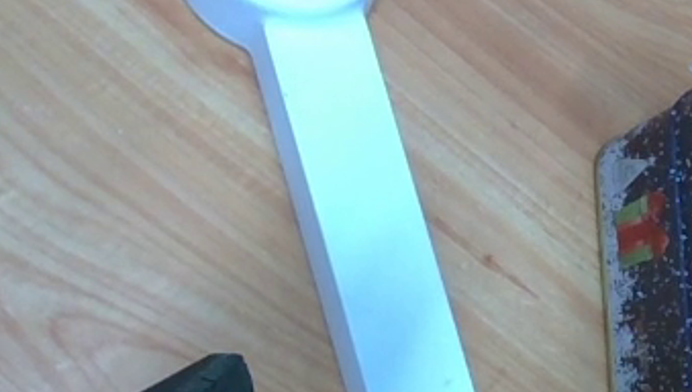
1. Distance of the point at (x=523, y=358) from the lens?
25.8 centimeters
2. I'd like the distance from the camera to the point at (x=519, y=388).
25.5 centimeters
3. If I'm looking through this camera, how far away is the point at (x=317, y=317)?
24.8 centimeters
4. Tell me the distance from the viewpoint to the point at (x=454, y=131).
27.2 centimeters
